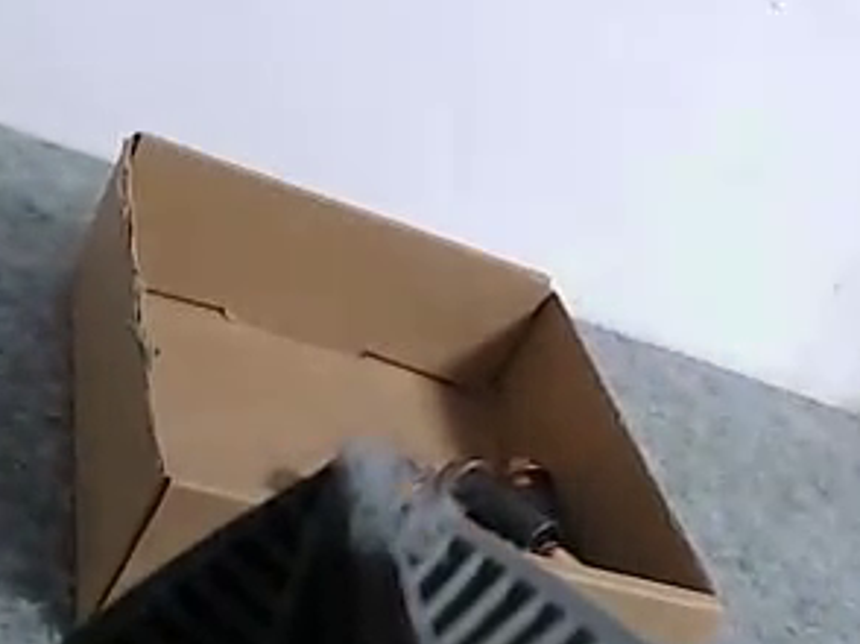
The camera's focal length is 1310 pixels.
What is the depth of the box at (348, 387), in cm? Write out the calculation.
True size ≈ 16.2 cm
Edge pixels: (73, 372), (614, 403)
Apparent size = √((614 − 73)² + (403 − 372)²) = 542 px
Depth = focal length × true size ÷ apparent size = 1310 × 16.2 ÷ 542 = 39.2 cm
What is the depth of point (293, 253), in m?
0.414
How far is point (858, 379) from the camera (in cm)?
63.8
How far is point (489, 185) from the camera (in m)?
0.524
